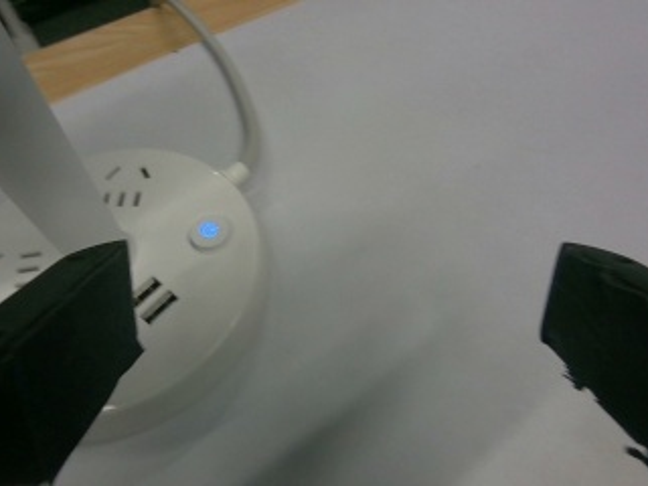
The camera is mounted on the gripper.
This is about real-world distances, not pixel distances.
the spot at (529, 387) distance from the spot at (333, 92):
18.4 centimetres.
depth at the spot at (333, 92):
25.9 centimetres.
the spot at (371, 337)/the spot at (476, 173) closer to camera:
The spot at (371, 337).
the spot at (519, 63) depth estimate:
27.8 centimetres.
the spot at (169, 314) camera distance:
14.8 centimetres.
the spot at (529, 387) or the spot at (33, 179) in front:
The spot at (33, 179).
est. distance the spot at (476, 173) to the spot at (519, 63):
10.1 centimetres.
